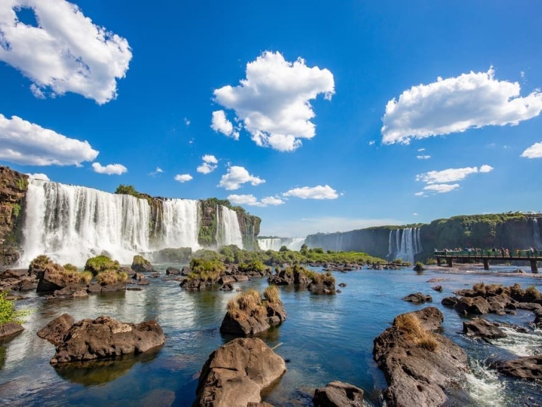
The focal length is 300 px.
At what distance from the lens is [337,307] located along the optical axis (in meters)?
25.0

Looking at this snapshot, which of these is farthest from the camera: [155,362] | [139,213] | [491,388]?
[139,213]

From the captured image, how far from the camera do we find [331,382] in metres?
9.47

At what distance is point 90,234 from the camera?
201 feet

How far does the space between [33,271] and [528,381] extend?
47.8 metres

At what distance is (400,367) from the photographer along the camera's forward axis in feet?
34.9

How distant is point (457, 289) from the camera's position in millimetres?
34417

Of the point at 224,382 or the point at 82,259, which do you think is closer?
the point at 224,382

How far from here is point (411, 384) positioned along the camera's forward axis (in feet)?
31.6

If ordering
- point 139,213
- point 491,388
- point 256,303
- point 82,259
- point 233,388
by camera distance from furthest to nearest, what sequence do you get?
point 139,213, point 82,259, point 256,303, point 491,388, point 233,388

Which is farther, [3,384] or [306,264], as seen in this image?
[306,264]

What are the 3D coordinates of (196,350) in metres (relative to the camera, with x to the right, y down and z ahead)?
(-3.49, 6.89, 13.99)

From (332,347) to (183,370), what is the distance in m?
7.13

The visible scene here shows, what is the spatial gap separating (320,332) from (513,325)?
1163 centimetres

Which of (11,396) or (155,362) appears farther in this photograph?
(155,362)

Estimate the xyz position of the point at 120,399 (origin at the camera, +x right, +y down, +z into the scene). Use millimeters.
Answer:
(-4744, 6164, 9358)

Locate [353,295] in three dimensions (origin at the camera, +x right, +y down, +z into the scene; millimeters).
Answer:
(8630, 9632, 31515)

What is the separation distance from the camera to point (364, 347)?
1466 cm

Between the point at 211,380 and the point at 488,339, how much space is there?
569 inches

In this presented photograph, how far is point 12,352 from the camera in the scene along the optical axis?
1304 centimetres

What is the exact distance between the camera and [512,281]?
4114 cm

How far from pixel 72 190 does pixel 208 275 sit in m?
40.4

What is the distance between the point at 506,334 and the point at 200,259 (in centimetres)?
3582
